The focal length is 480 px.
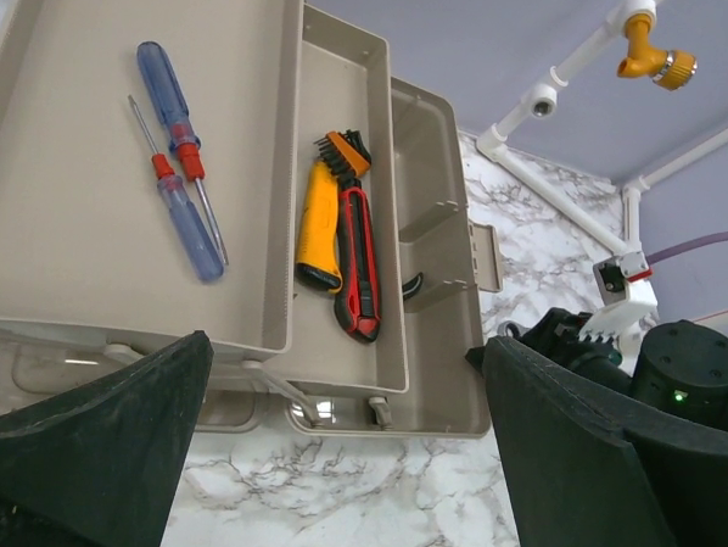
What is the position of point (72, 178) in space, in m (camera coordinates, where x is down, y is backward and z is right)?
(-0.055, -0.278, -0.170)

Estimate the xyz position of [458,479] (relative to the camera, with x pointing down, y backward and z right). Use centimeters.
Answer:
(24.2, -55.0, 11.1)

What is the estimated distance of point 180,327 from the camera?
10.89 inches

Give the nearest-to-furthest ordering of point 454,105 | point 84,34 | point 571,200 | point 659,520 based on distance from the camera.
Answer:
point 659,520, point 84,34, point 454,105, point 571,200

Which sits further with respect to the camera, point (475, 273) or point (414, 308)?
point (414, 308)

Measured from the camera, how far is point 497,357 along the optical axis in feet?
0.439

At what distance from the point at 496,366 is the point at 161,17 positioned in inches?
13.88

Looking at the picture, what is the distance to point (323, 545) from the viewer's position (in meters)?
0.450

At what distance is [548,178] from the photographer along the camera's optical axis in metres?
0.882

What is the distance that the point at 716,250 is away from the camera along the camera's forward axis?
84.1cm

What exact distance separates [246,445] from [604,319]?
1.130 ft

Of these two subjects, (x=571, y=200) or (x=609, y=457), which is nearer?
(x=609, y=457)

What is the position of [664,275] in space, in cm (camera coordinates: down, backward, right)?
(0.5, -91.5, 58.5)

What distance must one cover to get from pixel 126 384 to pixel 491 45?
68.7 cm

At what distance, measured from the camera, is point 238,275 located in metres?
0.302

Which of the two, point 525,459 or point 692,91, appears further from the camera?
point 692,91

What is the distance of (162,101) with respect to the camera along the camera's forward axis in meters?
0.312

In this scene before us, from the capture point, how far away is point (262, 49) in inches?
14.93

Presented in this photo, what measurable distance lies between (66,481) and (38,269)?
0.715 feet

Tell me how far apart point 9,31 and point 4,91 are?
33 mm

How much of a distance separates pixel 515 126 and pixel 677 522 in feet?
2.496

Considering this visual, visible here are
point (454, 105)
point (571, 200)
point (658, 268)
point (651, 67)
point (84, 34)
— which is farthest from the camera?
point (658, 268)

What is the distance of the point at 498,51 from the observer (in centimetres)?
66.7
